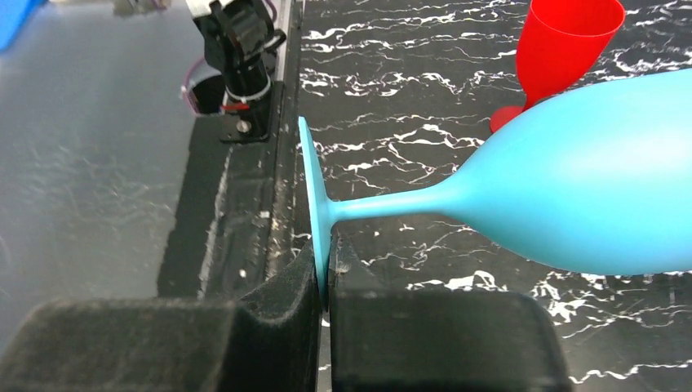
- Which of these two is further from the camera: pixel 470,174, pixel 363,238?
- Pixel 363,238.
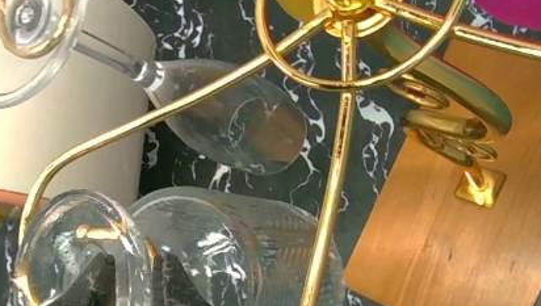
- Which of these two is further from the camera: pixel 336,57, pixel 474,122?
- Pixel 336,57.
